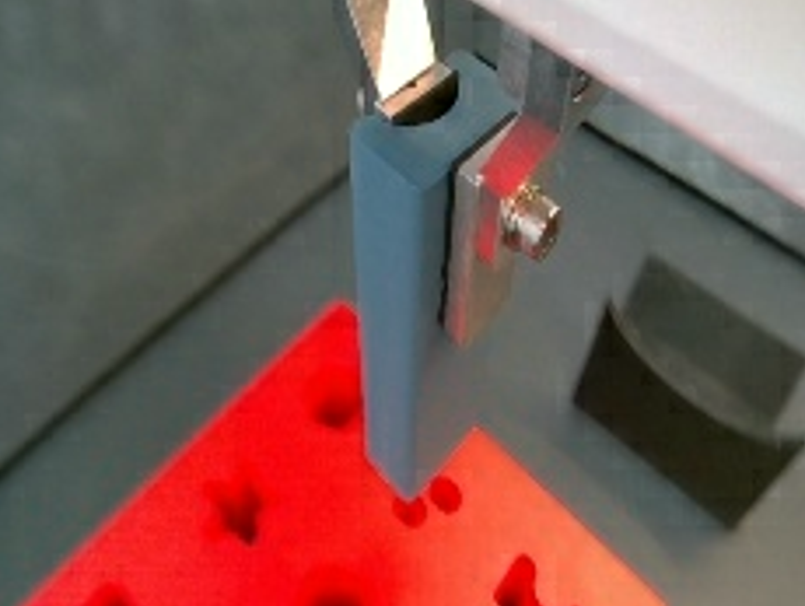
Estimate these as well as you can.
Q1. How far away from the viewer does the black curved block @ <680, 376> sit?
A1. 39.1 cm

